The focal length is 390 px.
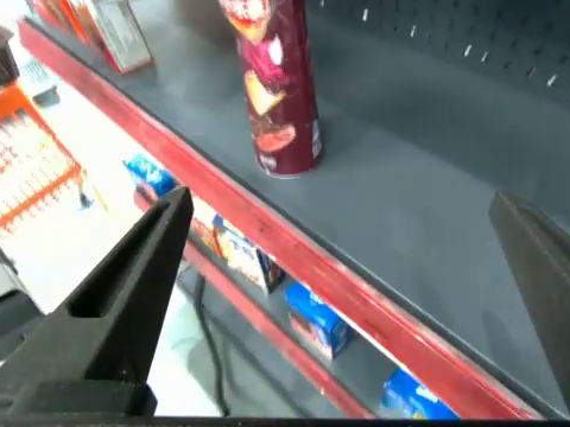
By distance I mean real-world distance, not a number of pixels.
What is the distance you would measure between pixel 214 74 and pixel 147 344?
0.451 m

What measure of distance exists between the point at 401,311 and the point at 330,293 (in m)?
0.063

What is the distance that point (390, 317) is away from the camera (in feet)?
0.922

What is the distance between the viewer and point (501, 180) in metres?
0.334

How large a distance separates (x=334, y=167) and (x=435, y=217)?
4.10 inches

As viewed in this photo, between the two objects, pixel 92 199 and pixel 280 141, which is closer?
pixel 280 141

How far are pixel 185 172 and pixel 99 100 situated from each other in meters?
0.204

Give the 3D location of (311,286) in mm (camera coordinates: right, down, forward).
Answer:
(24, 63, 335)

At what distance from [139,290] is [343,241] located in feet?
0.796

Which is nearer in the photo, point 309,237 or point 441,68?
point 309,237

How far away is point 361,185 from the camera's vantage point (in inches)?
13.85

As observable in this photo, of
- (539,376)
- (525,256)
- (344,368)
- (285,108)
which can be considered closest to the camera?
(525,256)

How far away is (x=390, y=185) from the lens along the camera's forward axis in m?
0.347

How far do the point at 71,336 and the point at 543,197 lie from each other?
358 millimetres

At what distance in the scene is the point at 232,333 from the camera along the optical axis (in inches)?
43.95

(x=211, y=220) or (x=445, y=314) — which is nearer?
(x=445, y=314)

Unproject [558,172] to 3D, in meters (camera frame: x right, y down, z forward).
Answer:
(0.246, -0.037, 0.331)

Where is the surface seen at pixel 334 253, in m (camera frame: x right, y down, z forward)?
(0.041, 0.033, 0.316)

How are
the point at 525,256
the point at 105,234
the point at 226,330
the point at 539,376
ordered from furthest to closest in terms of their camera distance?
1. the point at 105,234
2. the point at 226,330
3. the point at 539,376
4. the point at 525,256

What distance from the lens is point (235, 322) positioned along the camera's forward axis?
1.132m

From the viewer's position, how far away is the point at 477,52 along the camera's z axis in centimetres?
41.7

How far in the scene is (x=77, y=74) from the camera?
0.558m

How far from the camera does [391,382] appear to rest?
1.657 ft
